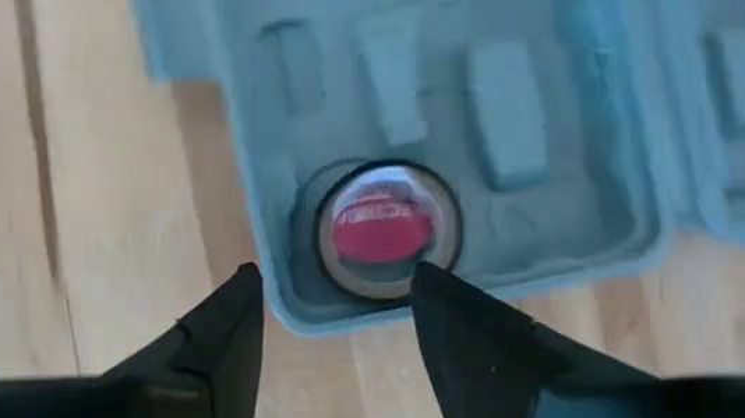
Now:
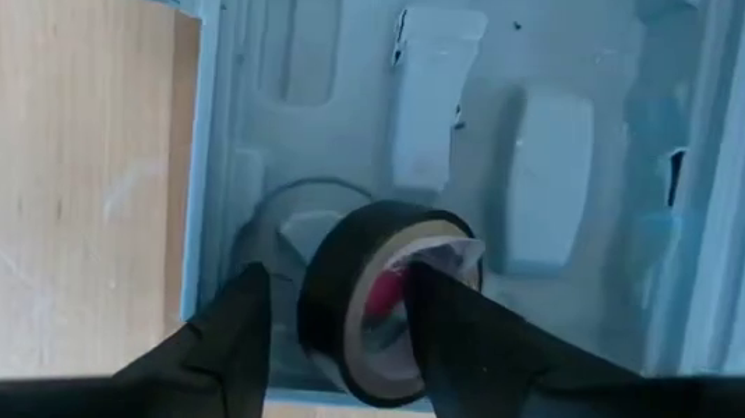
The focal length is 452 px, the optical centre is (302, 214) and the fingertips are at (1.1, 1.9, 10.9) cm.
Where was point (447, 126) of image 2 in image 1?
[412, 94]
